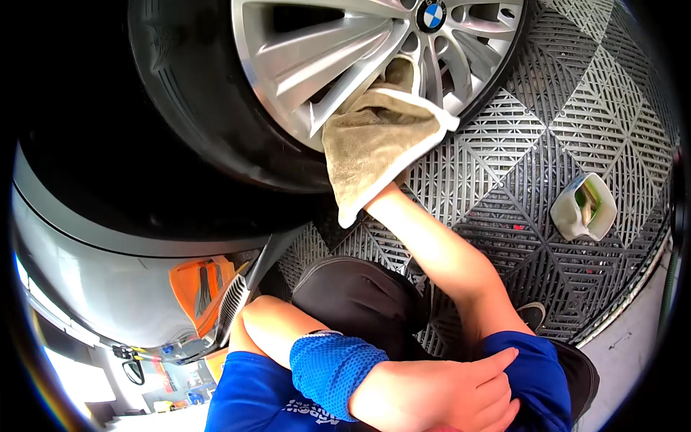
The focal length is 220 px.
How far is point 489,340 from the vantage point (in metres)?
0.163

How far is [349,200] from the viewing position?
0.952ft

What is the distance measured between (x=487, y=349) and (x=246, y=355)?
0.267m

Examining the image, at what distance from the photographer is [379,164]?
25.5 centimetres

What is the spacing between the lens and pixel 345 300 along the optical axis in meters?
0.238

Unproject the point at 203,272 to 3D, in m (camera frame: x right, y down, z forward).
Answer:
(-0.784, 0.372, 0.945)

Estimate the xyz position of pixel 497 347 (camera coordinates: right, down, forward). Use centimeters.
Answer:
(15.0, 14.9, 15.2)

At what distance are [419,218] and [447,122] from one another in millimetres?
134

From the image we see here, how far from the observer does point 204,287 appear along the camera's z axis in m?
0.885

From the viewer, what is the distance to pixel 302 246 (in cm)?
92.8

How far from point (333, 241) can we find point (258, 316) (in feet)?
2.001

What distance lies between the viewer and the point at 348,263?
0.274 meters

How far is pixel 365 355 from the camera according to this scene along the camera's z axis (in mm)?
134

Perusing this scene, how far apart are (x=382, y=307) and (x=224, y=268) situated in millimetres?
935

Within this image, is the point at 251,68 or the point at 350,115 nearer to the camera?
the point at 251,68

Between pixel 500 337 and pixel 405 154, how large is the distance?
23.6 cm

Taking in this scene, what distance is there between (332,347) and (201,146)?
213 mm

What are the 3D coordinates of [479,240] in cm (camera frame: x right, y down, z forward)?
(33.6, 10.0, 50.7)

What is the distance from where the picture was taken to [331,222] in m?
0.821
